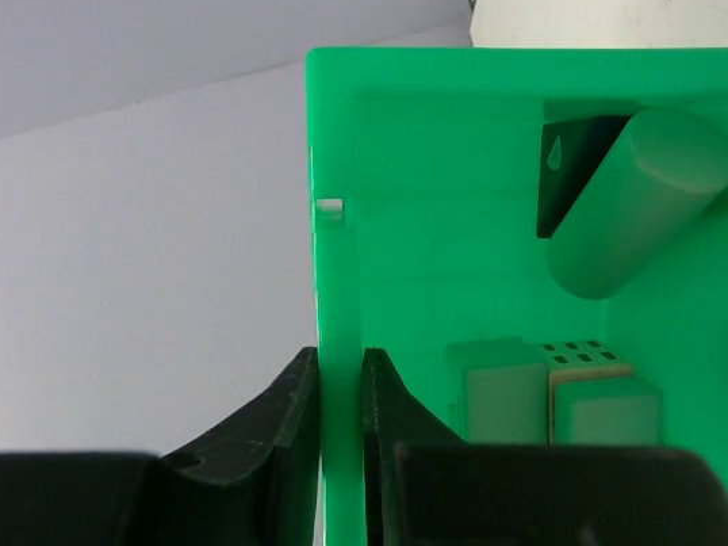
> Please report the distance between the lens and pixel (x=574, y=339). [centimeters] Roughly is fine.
20 cm.
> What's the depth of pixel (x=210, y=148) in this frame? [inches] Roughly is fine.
22 in.
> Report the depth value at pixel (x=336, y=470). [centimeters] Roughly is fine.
13 cm.
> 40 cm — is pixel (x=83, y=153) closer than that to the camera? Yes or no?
No.
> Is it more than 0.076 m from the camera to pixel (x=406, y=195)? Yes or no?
Yes.
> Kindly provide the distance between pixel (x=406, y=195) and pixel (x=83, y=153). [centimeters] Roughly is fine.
49 cm.
